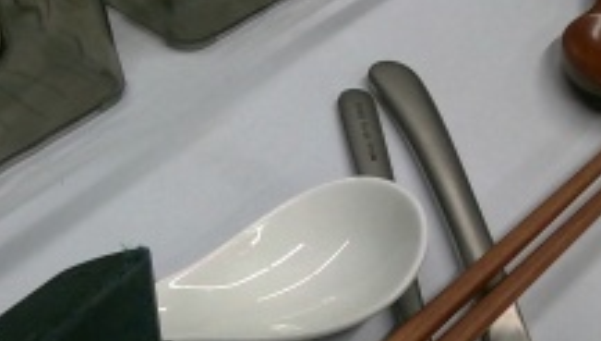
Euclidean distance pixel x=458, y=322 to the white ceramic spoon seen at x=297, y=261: 44 mm
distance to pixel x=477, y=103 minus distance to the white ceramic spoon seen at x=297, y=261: 63 mm
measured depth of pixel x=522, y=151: 201 mm
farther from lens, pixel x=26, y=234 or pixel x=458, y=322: Pixel x=26, y=234
